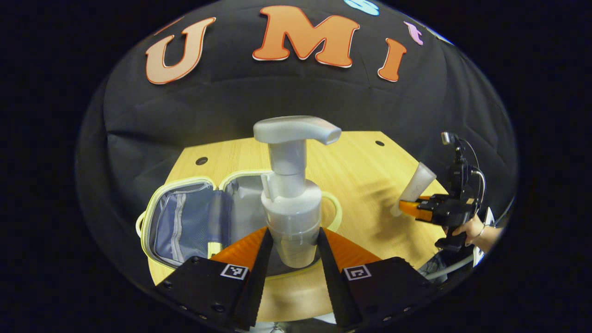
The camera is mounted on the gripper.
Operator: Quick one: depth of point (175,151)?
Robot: Roughly 54.9cm.
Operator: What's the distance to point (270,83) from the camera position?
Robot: Roughly 44.1cm.
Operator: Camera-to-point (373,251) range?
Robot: Roughly 27.2cm.
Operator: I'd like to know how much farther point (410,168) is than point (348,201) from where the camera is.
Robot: Roughly 13.0cm.
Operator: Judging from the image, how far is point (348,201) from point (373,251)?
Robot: Roughly 18.7cm.
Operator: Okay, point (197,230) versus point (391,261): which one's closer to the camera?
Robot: Point (391,261).
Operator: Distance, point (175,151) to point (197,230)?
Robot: Roughly 52.0cm.
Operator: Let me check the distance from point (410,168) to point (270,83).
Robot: Roughly 72.3cm.
